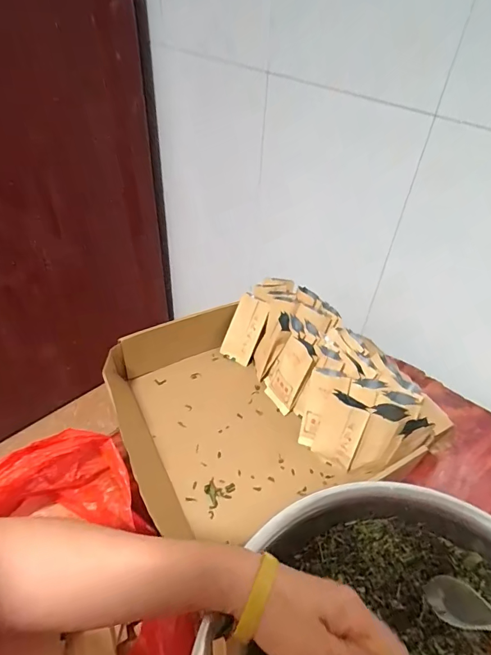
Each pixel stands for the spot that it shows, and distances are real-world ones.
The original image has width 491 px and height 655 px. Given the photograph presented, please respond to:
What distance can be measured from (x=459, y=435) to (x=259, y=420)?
0.908 ft

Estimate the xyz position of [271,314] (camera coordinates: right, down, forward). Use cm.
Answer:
(3.8, -2.0, 60.0)

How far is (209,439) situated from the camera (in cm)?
53.5

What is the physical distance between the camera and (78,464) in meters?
0.412

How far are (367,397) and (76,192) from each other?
0.665 m

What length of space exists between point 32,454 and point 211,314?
12.16 inches

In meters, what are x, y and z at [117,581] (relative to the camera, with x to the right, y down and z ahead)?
(-0.092, 0.183, 0.286)

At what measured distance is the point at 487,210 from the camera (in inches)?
21.43

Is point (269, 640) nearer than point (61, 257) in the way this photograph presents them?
Yes

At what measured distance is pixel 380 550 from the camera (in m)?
0.373

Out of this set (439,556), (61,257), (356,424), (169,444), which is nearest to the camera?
(439,556)

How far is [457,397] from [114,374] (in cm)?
51.6

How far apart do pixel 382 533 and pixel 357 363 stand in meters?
0.203

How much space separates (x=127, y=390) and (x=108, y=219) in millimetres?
466

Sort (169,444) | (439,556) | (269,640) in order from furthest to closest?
(169,444) > (439,556) > (269,640)

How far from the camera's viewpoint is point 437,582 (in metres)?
0.351

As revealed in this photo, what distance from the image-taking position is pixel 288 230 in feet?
3.290

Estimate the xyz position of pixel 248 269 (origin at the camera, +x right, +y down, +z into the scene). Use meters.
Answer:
(0.007, -0.166, 1.134)

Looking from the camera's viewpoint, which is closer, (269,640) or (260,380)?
(269,640)

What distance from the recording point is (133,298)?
111.6 centimetres

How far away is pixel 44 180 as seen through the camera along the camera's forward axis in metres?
0.742

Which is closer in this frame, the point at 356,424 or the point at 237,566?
the point at 237,566

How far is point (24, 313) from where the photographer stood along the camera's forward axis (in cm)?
104.8
